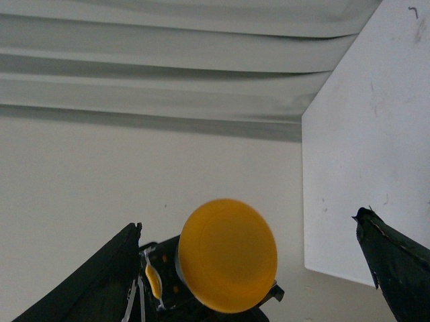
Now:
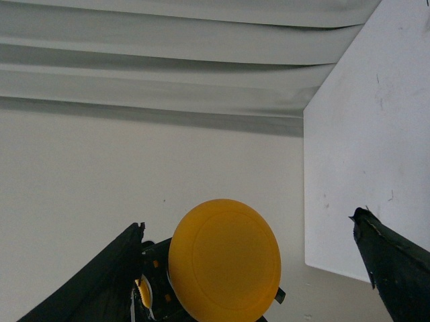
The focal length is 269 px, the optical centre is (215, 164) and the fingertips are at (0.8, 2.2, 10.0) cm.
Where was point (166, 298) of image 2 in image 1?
[174, 289]
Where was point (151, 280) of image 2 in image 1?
[161, 273]
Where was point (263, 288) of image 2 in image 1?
[261, 276]
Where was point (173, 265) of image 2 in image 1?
[183, 256]
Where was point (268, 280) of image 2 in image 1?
[266, 269]
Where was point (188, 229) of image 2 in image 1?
[195, 224]
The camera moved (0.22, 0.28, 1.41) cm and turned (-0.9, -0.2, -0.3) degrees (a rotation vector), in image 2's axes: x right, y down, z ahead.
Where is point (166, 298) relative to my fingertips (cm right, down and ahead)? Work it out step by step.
Match in image 1: (174, 289)
Lens distortion: small, but there's too little parallax to triangulate reliably
Depth by eye ≈ 10.1 cm
Right of the camera = (x - centre x) · depth / focal length = (166 - 215) · 10.1 / 269 = -1.8 cm
Down from the camera = (y - centre y) · depth / focal length = (298 - 164) · 10.1 / 269 = 5.0 cm
Offset = (right, down, depth) - fingertips = (-1.8, 5.0, 10.1) - (0.8, 2.2, 10.0) = (-2.6, 2.8, 0.1) cm
Between the fingers? no
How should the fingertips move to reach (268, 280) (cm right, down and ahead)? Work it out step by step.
Match in image 1: (266, 269)
Lens distortion: small, but there's too little parallax to triangulate reliably
Depth by eye ≈ 8.2 cm
Right of the camera = (x - centre x) · depth / focal length = (268 - 215) · 8.2 / 269 = 1.6 cm
Down from the camera = (y - centre y) · depth / focal length = (280 - 164) · 8.2 / 269 = 3.5 cm
Offset = (right, down, depth) - fingertips = (1.6, 3.5, 8.2) - (0.8, 2.2, 10.0) = (0.8, 1.3, -1.8) cm
Between the fingers? yes
